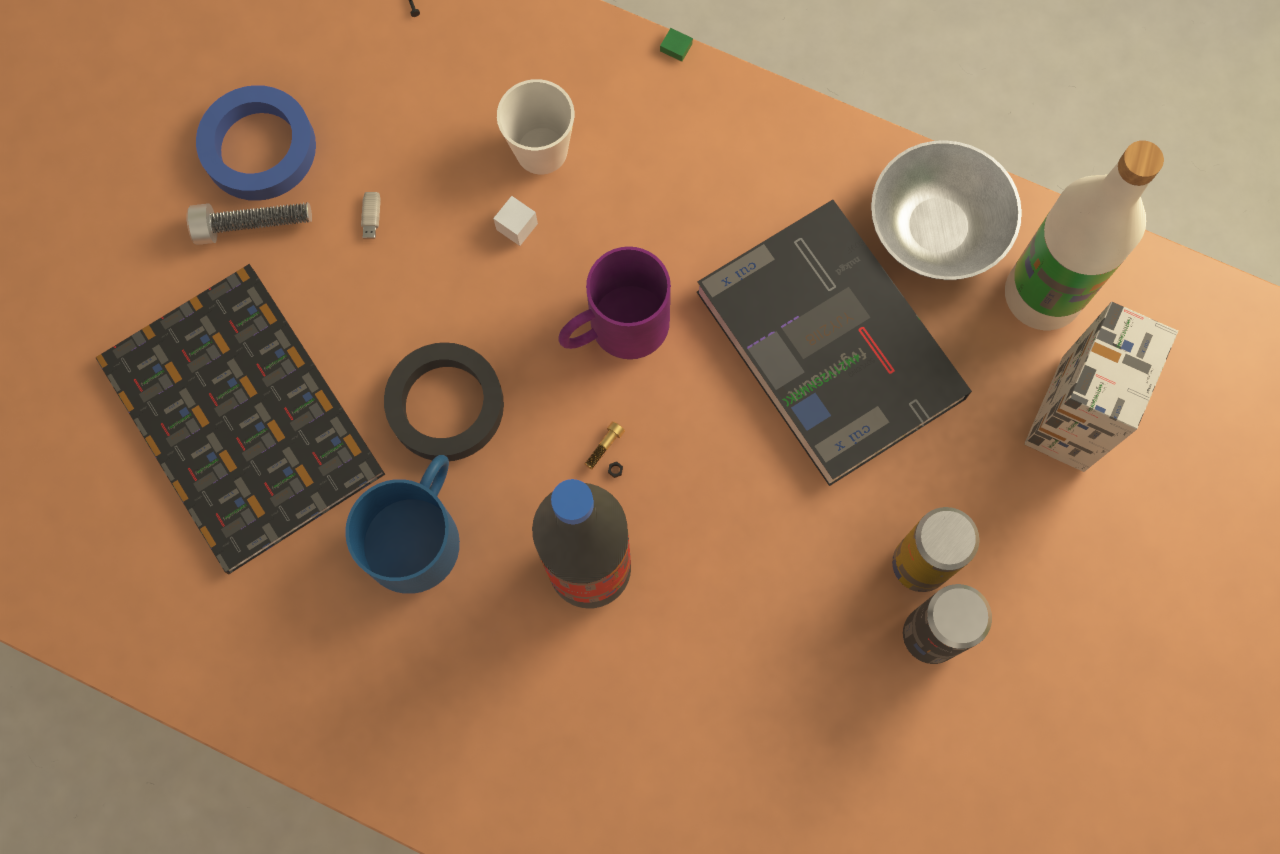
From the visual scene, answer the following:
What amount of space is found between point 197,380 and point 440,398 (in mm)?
228

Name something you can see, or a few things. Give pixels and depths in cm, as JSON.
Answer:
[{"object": "mug", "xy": [405, 532], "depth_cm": 137.1}, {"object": "bowl", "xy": [946, 210], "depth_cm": 144.6}]

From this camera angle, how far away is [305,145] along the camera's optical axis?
4.753ft

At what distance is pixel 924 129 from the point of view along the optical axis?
235.0 cm

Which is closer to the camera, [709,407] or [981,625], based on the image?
[981,625]

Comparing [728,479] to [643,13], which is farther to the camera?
[643,13]

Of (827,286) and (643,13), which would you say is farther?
(643,13)

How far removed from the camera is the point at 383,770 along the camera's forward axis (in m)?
1.321

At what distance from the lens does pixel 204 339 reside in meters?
1.410

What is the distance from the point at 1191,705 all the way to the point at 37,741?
62.19 inches

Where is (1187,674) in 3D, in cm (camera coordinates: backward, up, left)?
(-133.5, -22.2, -49.1)

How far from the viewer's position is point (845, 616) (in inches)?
53.22

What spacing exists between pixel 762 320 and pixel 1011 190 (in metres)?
0.269

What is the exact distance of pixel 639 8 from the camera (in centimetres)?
240.9

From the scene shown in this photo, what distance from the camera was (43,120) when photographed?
1485mm

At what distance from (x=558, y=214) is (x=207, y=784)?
1.103 metres

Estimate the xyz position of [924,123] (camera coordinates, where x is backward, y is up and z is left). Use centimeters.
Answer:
(-235.3, 47.9, -44.9)

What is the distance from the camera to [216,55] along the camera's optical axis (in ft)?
4.925
